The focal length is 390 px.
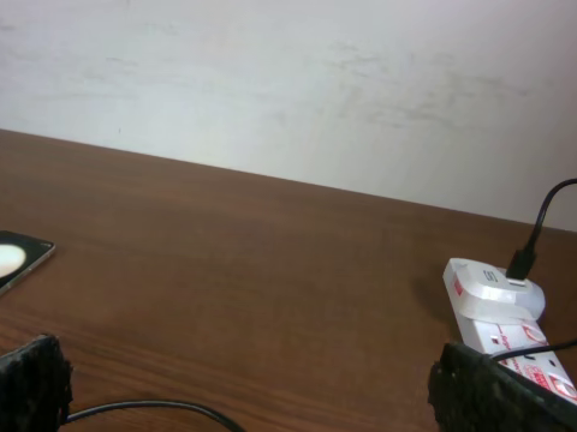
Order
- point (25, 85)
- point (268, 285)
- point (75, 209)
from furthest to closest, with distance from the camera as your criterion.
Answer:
1. point (25, 85)
2. point (75, 209)
3. point (268, 285)

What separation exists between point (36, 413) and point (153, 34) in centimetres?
58.2

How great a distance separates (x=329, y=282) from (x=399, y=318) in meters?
0.076

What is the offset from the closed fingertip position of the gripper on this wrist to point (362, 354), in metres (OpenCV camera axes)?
(0.070, 0.082, 0.238)

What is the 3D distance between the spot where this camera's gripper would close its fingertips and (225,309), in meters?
0.268

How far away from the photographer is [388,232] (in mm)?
529

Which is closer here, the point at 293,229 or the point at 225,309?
the point at 225,309

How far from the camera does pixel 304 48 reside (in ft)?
1.770

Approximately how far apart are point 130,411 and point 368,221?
0.386 m

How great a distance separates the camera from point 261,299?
37.3 cm

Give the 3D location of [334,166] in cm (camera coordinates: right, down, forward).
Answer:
(7.0, -7.7, 61.3)

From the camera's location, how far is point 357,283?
1.374ft

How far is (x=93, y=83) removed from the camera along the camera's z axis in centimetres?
59.5

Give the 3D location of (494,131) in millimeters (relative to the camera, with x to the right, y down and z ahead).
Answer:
(283, -117, 563)

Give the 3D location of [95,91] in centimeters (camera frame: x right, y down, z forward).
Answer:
(-31.0, -20.1, 60.1)

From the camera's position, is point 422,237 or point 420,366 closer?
point 420,366

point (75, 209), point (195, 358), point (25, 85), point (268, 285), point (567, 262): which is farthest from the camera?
point (25, 85)

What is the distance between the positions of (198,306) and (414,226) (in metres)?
0.332

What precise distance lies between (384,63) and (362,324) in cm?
35.7

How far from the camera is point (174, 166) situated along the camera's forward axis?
0.615 meters

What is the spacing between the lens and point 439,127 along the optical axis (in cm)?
56.9

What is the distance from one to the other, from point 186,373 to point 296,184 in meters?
0.390

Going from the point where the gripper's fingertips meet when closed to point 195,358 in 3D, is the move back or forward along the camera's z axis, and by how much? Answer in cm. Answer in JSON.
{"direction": "forward", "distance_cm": 20.5}

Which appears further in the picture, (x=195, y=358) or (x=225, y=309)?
(x=225, y=309)

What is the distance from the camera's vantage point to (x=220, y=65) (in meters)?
0.561

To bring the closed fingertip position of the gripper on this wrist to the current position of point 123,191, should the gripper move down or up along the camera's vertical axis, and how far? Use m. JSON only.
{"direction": "up", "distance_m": 0.068}

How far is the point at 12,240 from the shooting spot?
0.379 meters
